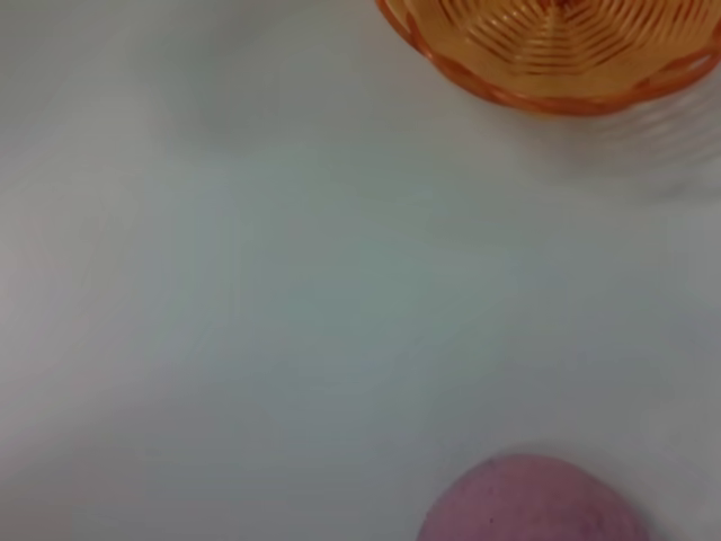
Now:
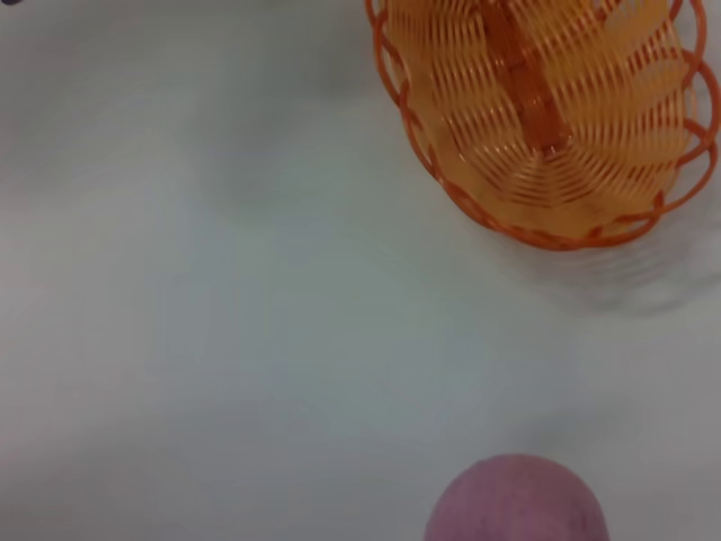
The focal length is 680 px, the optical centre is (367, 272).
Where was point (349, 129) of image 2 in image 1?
[318, 28]
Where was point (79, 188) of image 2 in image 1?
[16, 152]
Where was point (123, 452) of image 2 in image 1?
[97, 451]
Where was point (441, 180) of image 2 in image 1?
[428, 54]
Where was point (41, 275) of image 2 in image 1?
out of view
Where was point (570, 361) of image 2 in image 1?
[631, 268]
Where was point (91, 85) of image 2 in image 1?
[18, 33]
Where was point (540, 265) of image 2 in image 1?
[576, 154]
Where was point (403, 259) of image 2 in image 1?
[403, 175]
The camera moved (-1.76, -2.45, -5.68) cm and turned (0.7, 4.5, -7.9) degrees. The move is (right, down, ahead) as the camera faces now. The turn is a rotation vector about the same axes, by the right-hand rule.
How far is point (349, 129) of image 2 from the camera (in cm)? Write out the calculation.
Match in image 1: (318, 28)
Lens distortion: small
Without the rotation = (318, 28) rotated by (-0.7, -4.5, 7.9) degrees = (298, 28)
Shift in y = 28 − 129 = -101 px
Pixels from centre = 28 − 272 = -244 px
Depth = (focal length × move down − pixels from centre × move ahead) ÷ shift = (680 × (-2.45) − (-244) × (-5.68)) ÷ (-101) = (-1666 − 1385.92) ÷ (-101) = -3051.92 ÷ (-101) = 30.2 cm
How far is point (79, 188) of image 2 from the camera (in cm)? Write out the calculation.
Match in image 1: (16, 152)
Lens distortion: small
Without the rotation = (16, 152) rotated by (-0.7, -4.5, 7.9) degrees = (-33, 103)
Shift in x = -33 − 79 = -112 px
Pixels from centre = -33 − 367 = -400 px
Depth = (focal length × move right − pixels from centre × move ahead) ÷ shift = (680 × (-1.76) − (-400) × (-5.68)) ÷ (-112) = (-1196.8 − 2272) ÷ (-112) = -3468.8 ÷ (-112) = 31.0 cm
